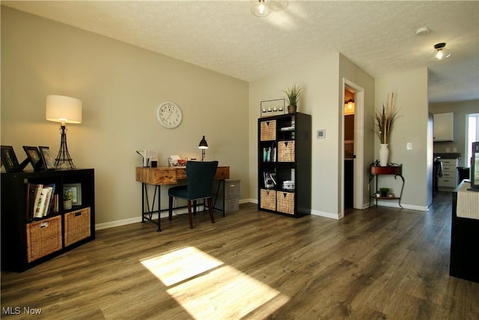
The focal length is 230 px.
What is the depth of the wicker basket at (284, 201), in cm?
376.2
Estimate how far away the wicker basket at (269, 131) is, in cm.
407.8
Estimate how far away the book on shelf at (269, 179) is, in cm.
413.7
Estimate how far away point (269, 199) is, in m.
4.037
